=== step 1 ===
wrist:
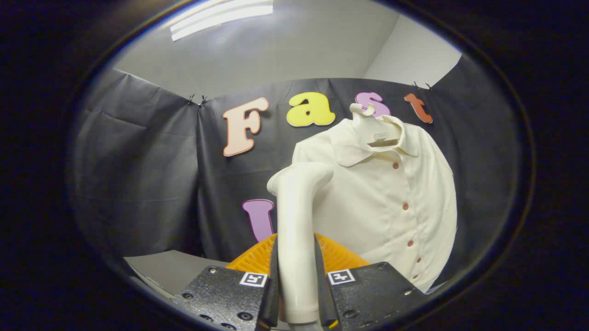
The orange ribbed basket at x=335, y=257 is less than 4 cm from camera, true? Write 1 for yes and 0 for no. 0
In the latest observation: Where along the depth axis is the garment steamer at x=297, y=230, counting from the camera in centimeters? Approximately 11.3 cm.
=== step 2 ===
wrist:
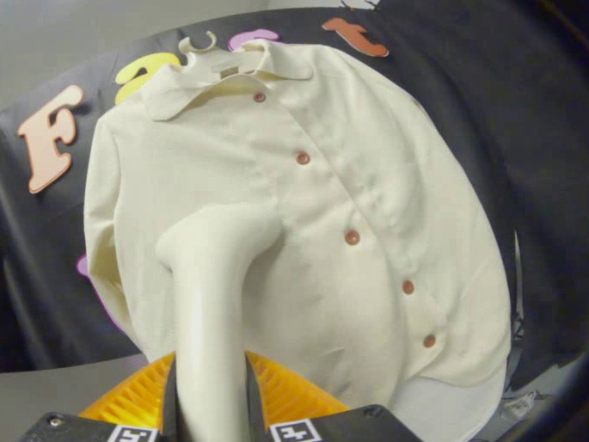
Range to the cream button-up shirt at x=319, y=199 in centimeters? Approximately 26.8 cm.
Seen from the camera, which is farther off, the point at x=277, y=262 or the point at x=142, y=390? The point at x=277, y=262.
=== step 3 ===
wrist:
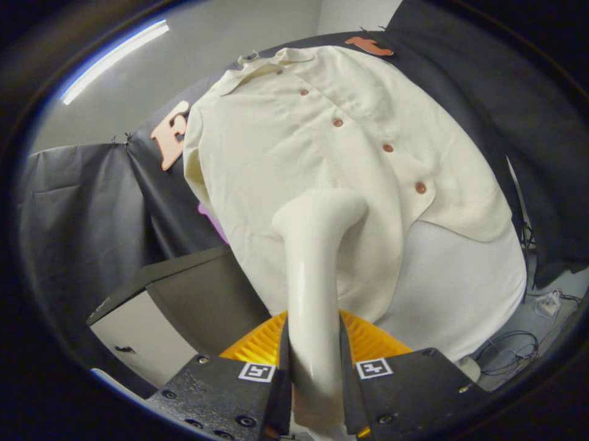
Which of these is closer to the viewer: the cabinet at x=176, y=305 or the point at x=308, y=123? The cabinet at x=176, y=305.
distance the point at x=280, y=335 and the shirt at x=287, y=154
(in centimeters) Approximately 23.9 cm.
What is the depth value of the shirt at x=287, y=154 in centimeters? Approximately 25.7 cm.
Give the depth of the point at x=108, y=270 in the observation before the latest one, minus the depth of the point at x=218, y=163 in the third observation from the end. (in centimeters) -43.8 cm.
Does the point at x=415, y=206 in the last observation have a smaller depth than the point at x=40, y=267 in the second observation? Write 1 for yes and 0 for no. 1
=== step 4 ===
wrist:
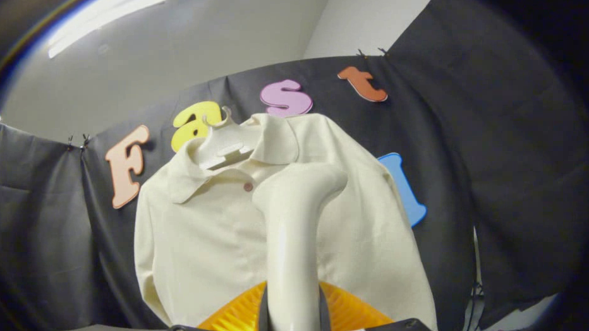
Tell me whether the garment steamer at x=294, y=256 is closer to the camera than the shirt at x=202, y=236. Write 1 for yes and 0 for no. 1
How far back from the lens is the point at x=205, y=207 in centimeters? Approximately 27.3 cm.
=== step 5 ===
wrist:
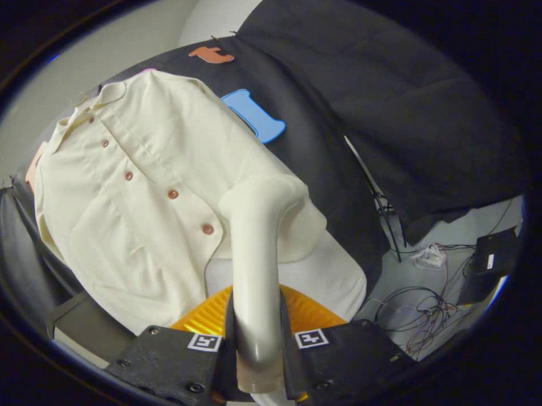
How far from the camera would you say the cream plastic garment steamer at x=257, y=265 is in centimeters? Approximately 11.6 cm.
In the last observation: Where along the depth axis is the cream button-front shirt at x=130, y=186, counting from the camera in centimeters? Approximately 20.5 cm.
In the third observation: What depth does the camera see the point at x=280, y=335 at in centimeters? Approximately 9.8 cm.
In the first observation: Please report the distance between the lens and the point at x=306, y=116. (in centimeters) Approximately 67.9 cm.
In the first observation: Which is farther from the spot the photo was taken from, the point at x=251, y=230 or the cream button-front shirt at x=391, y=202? The point at x=251, y=230.
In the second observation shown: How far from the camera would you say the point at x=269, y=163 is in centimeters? Approximately 27.4 cm.
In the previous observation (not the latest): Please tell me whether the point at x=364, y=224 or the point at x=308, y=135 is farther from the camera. The point at x=308, y=135.
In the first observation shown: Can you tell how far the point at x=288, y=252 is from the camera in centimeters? Approximately 9.9 cm.
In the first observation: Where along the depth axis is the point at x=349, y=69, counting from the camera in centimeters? Approximately 183.0 cm.
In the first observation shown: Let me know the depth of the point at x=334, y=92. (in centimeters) Approximately 73.9 cm.
